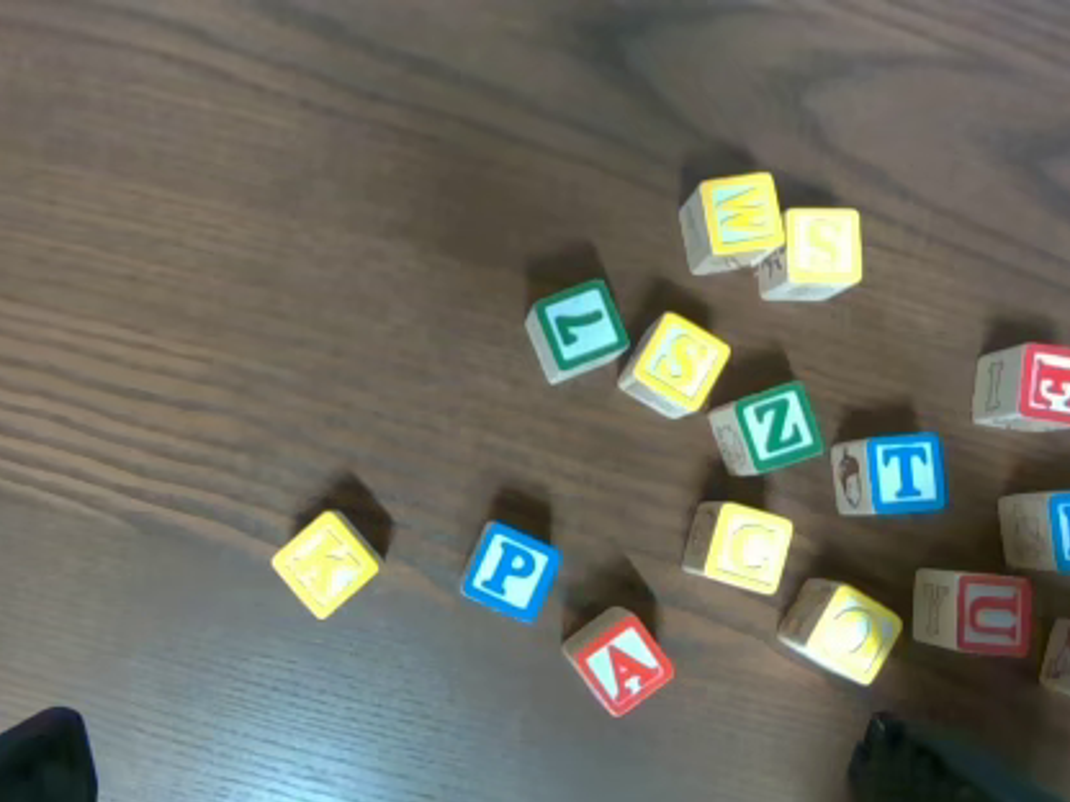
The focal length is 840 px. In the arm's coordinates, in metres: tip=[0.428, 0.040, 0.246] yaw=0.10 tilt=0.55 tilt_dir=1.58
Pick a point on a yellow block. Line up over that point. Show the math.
Yellow block: pixel (325, 564)
Going straight down, the gripper lands at: (428, 599)
Error right in the image ≈ -0.040 m
Error up in the image ≈ 0.016 m
Image right, in the arm's axes = (cos(yaw), sin(yaw)) = (cos(0.10), sin(0.10)) = (0.995, 0.100)
Image up, in the arm's axes = (-sin(yaw), cos(yaw)) = (-0.100, 0.995)
Move = error right × image right + error up × image up = -0.040 × (0.995, 0.100) + 0.016 × (-0.100, 0.995) = (-0.041, 0.012) m
Goal = tip + move = (0.428, 0.040) + (-0.041, 0.012) = (0.387, 0.052) m
Length of the move = √((-0.041)² + 0.012²) = 0.043 m
Already lined up (within 0.02 m)? 0.043 ≥ 0.02, so no
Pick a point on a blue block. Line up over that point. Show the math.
Blue block: pixel (515, 561)
Going straight down, the gripper lands at: (428, 599)
Error right in the image ≈ 0.033 m
Error up in the image ≈ 0.018 m
Image right, in the arm's axes = (cos(yaw), sin(yaw)) = (cos(0.10), sin(0.10)) = (0.995, 0.100)
Image up, in the arm's axes = (-sin(yaw), cos(yaw)) = (-0.100, 0.995)
Move = error right × image right + error up × image up = 0.033 × (0.995, 0.100) + 0.018 × (-0.100, 0.995) = (0.031, 0.021) m
Goal = tip + move = (0.428, 0.040) + (0.031, 0.021) = (0.459, 0.061) m
Length of the move = √(0.031² + 0.021²) = 0.037 m
Already lined up (within 0.02 m)? 0.037 ≥ 0.02, so no
